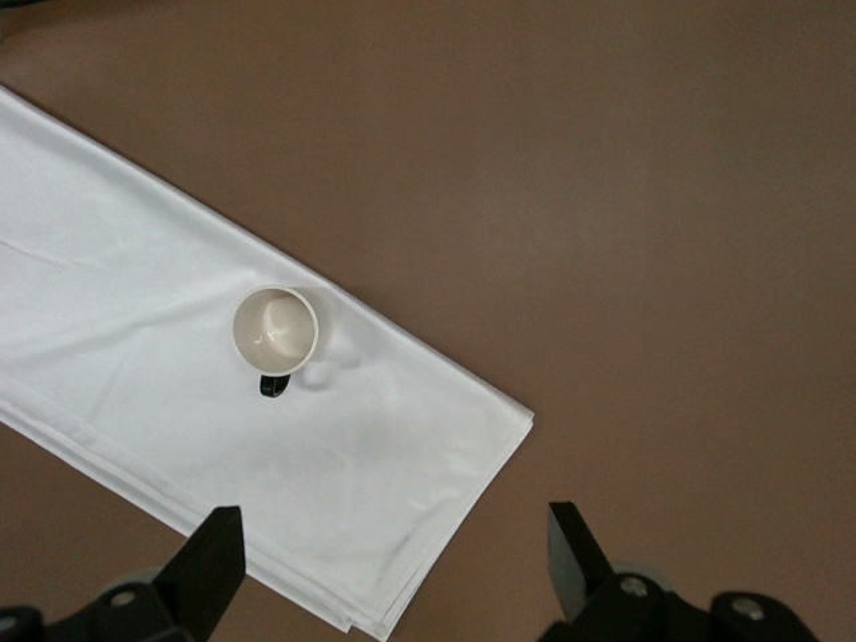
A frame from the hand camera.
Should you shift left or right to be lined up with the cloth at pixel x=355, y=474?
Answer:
Left.
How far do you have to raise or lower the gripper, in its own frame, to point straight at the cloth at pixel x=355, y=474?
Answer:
Down: 140 mm.
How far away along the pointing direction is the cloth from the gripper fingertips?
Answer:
362 mm.
